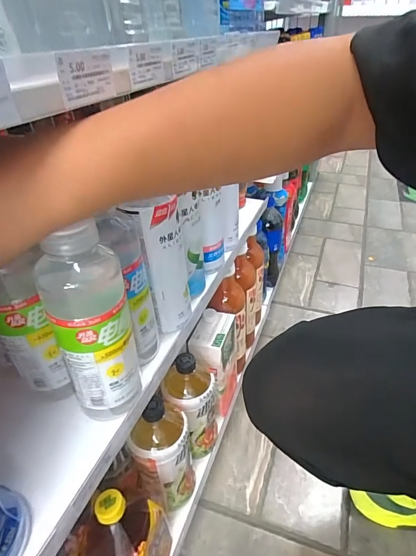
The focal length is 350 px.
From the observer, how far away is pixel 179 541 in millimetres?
532

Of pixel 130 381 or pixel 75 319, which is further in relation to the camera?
pixel 130 381

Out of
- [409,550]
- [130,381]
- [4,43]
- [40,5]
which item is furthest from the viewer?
[409,550]

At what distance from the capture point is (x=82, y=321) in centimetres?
28.0

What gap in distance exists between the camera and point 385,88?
22.2 centimetres

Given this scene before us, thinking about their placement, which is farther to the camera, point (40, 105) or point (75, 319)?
point (75, 319)

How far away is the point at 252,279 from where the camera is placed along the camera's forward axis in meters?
0.739

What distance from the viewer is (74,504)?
295mm

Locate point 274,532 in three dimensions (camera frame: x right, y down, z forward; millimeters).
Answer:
(118, 445, 606)

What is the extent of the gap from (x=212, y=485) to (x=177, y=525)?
0.142 metres

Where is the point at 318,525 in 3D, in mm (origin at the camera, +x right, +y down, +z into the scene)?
(198, 440, 608)

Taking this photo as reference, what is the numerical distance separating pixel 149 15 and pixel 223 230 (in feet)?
1.059

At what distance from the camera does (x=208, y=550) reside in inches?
23.39

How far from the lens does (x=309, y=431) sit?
34.9 centimetres

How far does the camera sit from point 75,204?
22.7 centimetres

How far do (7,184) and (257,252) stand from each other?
622mm

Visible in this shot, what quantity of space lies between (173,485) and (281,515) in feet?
0.812

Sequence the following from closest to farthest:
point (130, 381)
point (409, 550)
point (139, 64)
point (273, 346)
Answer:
point (139, 64), point (130, 381), point (273, 346), point (409, 550)

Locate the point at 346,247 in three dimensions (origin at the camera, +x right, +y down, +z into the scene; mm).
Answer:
(544, -119, 1327)

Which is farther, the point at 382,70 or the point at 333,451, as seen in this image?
the point at 333,451

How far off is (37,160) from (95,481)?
0.274 meters

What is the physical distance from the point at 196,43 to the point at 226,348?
1.550 feet

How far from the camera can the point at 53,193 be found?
0.219 meters
